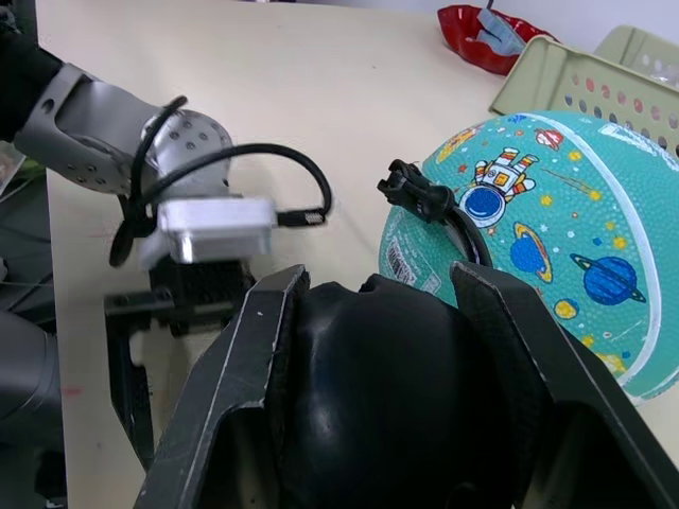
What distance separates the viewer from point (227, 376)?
6.3 cm

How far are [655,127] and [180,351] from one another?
50.8 centimetres

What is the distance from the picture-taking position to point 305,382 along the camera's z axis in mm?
69

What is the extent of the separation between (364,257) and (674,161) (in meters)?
0.198

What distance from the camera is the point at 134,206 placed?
0.234 m

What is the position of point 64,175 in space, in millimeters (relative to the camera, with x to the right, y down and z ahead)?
(-173, -46, 256)

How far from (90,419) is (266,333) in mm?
199

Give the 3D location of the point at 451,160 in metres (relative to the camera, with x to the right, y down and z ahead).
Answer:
(0.058, -0.045, 0.212)

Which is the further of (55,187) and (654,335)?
(55,187)

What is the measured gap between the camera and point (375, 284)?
8.7 centimetres

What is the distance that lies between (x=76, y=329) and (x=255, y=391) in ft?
0.782

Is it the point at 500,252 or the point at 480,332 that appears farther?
the point at 500,252

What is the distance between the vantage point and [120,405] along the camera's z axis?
0.635 ft

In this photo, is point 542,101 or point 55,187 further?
point 542,101

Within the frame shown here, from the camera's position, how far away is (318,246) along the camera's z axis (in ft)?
1.062

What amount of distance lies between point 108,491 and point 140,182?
0.531ft

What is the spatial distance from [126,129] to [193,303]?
11.4 centimetres

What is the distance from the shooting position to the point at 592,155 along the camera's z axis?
0.183m

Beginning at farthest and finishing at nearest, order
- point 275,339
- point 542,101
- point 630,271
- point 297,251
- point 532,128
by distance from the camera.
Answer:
point 542,101, point 297,251, point 532,128, point 630,271, point 275,339

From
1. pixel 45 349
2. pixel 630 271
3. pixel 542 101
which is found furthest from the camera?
pixel 542 101

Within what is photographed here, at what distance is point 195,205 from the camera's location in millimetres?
187

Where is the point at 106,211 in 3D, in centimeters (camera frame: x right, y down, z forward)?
(-18.1, -2.9, 31.9)

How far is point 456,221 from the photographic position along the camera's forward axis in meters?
0.161
